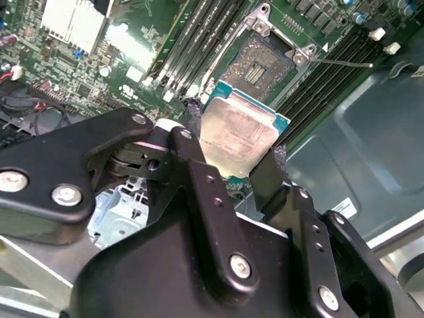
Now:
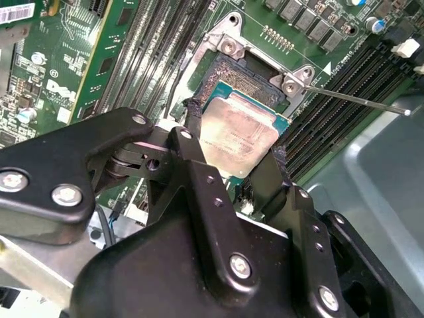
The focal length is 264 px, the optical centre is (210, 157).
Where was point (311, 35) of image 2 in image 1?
[315, 22]
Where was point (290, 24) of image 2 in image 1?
[302, 14]
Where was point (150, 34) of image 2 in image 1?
[206, 16]
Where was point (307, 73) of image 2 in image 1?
[311, 50]
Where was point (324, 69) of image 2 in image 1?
[323, 48]
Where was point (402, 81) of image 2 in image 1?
[375, 58]
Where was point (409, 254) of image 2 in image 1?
[372, 163]
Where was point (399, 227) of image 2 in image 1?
[367, 150]
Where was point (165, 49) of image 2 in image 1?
[215, 26]
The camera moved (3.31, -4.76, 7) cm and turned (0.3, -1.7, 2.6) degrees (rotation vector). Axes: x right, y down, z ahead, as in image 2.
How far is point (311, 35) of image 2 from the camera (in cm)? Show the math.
Same point in image 1: (315, 22)
Lens distortion: small
With the camera's turn undone = (315, 22) rotated by (-0.3, 1.7, -2.6) degrees = (318, 17)
Shift in y = 17 - 35 = -18 px
Pixels from centre = 17 - 157 = -140 px
Depth = (focal length · move down - pixels from centre · move ahead) / shift = (264 · (-4.76) - (-140) · 7) / (-18) = (-1256.64 - (-980)) / (-18) = -276.64 / (-18) = 15.4 cm
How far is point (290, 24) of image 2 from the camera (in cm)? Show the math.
Same point in image 1: (302, 14)
Lens distortion: small
With the camera's turn undone = (302, 14) rotated by (-0.3, 1.7, -2.6) degrees = (304, 10)
Shift in x = 304 - 290 = 14 px
Pixels from centre = 304 - 210 = 94 px
Depth = (focal length · move right - pixels from centre · move ahead) / shift = (264 · 3.31 - 94 · 7) / 14 = (873.84 - 658) / 14 = 215.84 / 14 = 15.4 cm
